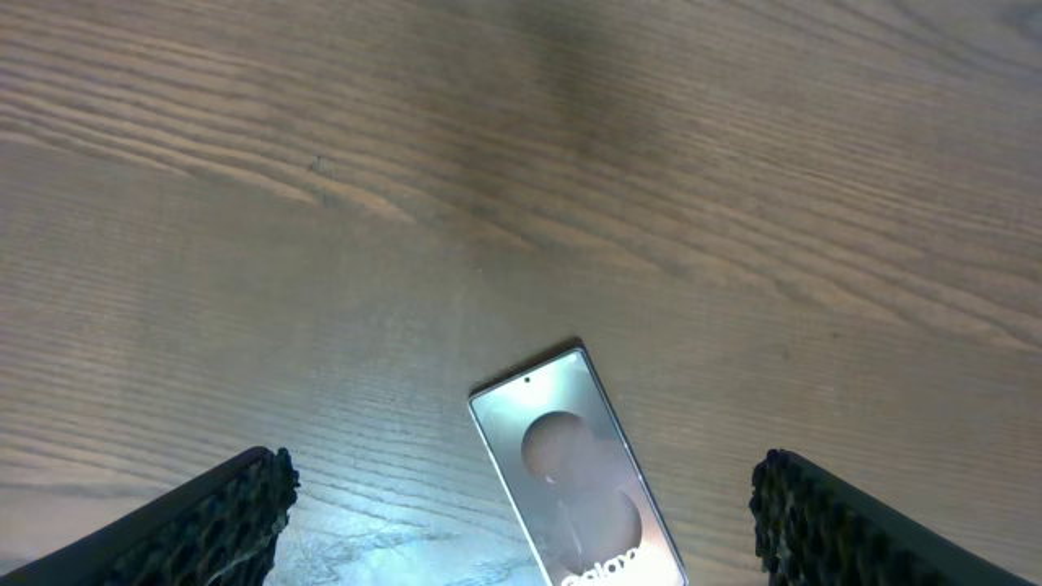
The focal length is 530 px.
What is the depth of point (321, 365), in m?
0.317
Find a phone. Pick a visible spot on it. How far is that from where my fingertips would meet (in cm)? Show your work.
Where the fingertips would meet: at (520, 480), depth ≈ 9.5 cm
Phone: at (544, 415), depth ≈ 32.9 cm
Forward = object depth - fingertip depth = 32.9 - 9.5 = 23.4 cm
Right of the fingertips ≈ 1.3 cm
Down from the fingertips ≈ 4.2 cm
Distance = √(forward² + right² + down²) = √(23.4² + 1.3² + 4.2²) = 23.8 cm
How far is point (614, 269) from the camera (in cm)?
34.3
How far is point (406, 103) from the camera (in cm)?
33.5
